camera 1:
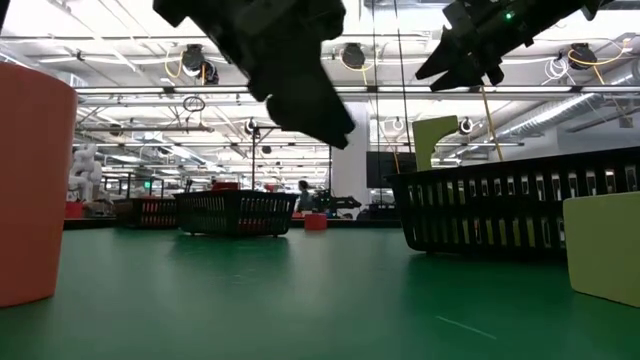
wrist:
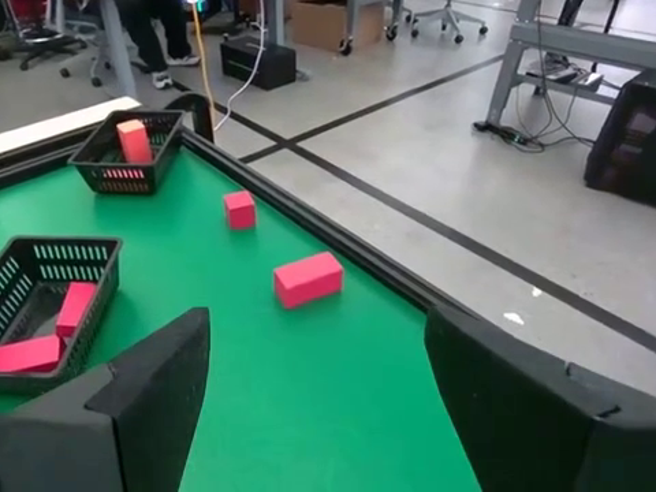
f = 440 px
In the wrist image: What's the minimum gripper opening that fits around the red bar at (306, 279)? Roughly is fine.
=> 0.04 meters
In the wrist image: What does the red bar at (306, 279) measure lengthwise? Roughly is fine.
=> 0.07 meters
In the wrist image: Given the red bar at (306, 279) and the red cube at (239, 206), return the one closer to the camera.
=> the red bar
